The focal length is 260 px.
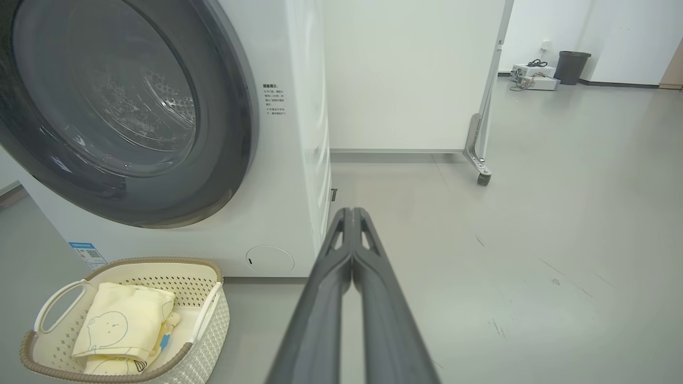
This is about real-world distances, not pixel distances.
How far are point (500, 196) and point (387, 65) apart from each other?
0.62m

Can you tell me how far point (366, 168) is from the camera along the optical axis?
1.14 metres

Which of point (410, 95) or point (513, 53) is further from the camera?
point (513, 53)

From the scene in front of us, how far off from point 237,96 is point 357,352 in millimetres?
490

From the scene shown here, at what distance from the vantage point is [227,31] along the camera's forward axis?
33.3 centimetres

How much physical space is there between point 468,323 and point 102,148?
808mm

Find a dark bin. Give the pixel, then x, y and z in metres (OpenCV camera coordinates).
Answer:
[573,66], at (2.075, -1.291, 2.222)

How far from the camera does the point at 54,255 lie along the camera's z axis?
74.5cm

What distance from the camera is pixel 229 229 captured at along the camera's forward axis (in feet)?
1.76

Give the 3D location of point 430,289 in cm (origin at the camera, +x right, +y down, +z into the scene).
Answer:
(21.9, 19.0, 63.3)

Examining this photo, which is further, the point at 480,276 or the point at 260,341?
the point at 480,276

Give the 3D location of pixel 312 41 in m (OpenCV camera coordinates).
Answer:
(-0.053, -0.322, 0.492)

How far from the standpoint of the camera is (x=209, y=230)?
21.18 inches

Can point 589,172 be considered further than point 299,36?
Yes

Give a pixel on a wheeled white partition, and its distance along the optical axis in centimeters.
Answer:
[416, 74], 91.9 centimeters

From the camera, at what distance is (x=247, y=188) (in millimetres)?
480

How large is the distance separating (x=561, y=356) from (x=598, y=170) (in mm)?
1007

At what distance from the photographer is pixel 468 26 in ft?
2.71

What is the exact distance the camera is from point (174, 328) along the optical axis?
539mm
